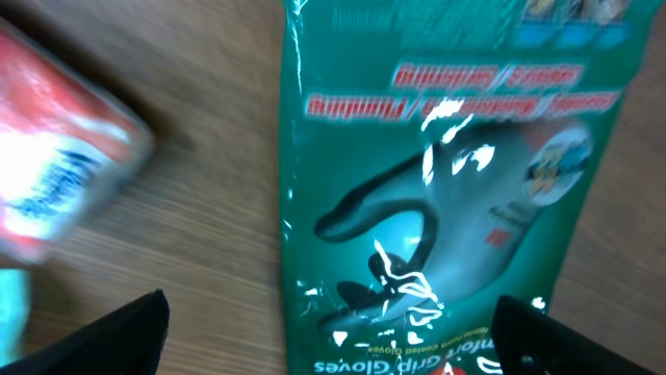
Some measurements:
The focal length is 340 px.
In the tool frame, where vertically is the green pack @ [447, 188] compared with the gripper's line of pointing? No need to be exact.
Up: 0.02 metres
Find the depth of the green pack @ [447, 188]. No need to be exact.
About 0.12 metres
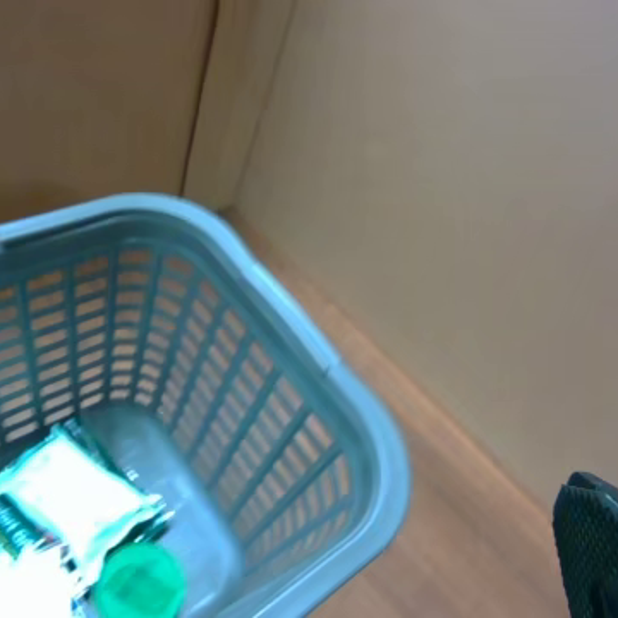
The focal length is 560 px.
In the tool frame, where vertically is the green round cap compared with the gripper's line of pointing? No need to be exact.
Down: 0.33 metres
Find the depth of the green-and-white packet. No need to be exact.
About 0.47 metres
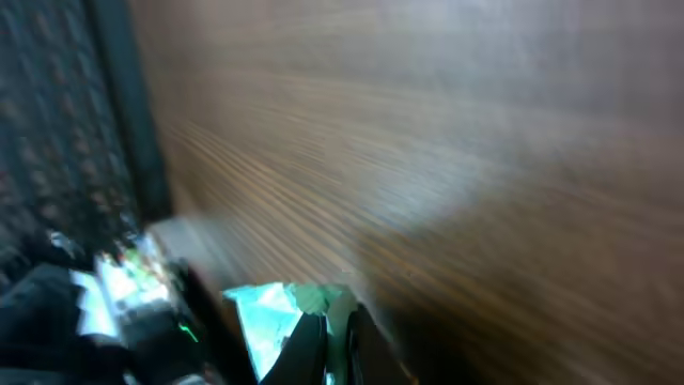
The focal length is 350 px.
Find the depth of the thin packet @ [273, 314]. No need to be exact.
About 0.11 metres
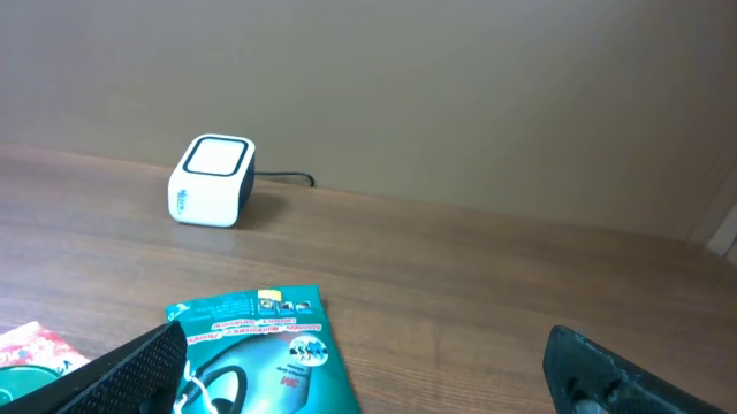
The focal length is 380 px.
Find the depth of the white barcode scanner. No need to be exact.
About 0.47 metres
